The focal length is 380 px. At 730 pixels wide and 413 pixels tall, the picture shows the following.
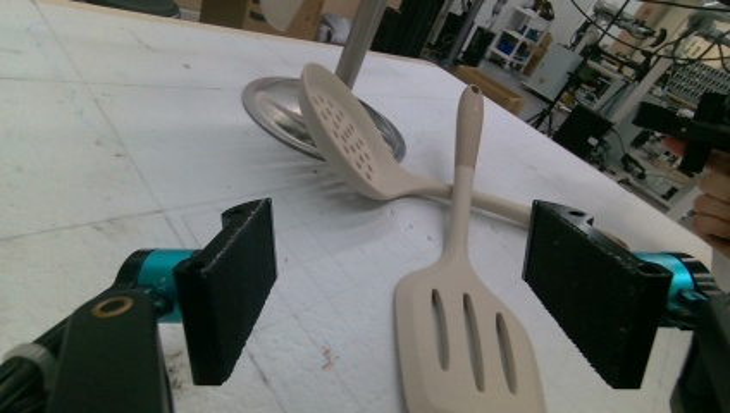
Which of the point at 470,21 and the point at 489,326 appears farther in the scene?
the point at 470,21

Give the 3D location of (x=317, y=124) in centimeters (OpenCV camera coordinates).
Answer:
(-2.6, -4.5, 20.8)

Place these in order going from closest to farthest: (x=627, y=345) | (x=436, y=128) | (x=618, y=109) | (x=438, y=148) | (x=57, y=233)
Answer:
(x=627, y=345) < (x=57, y=233) < (x=438, y=148) < (x=436, y=128) < (x=618, y=109)

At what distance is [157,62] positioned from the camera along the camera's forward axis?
292 millimetres

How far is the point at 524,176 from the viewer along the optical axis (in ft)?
1.36

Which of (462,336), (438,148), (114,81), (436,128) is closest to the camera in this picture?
(462,336)

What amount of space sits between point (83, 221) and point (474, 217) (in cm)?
24.9

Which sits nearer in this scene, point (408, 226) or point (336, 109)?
point (408, 226)

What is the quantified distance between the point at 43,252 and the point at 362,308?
131mm

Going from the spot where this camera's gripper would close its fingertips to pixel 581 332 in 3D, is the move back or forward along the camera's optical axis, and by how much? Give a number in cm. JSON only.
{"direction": "back", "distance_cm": 3.3}

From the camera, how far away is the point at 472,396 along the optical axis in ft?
0.51

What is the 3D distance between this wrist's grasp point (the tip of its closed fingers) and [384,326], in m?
0.08

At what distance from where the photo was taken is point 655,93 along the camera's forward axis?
283.2cm

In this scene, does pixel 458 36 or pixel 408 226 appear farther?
pixel 458 36

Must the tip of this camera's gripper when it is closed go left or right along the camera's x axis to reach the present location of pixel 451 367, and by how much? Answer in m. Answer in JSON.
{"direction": "right", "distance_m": 0.028}

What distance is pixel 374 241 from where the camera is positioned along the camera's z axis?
0.22 meters

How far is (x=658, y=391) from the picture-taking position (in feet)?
0.72

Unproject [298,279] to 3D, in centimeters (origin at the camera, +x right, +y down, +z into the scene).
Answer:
(-3.2, 3.5, 17.9)

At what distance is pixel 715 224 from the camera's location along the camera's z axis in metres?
0.34

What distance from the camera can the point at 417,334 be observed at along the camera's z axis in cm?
17.2

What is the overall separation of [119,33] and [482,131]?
402 mm

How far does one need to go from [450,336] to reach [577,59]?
415.8 cm

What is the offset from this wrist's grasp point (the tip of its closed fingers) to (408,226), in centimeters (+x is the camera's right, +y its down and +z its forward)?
(2.0, 0.6, 13.7)

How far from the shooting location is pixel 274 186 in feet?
0.74

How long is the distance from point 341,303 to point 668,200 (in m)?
3.91

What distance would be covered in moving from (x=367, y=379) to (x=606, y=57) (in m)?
4.19

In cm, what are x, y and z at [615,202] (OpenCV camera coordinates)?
(32.2, -0.5, 47.7)
